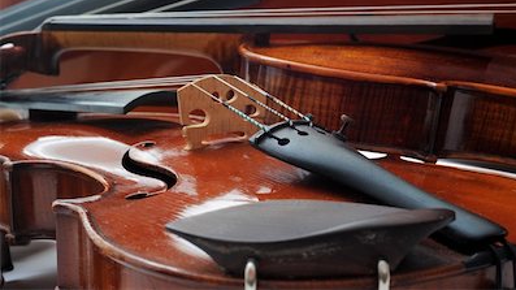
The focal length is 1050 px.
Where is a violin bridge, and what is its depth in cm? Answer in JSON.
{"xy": [215, 111], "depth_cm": 44.5}
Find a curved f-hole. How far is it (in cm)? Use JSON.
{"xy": [147, 172], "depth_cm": 42.6}
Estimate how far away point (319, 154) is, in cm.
38.6
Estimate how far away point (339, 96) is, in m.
0.47
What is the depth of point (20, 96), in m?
0.53
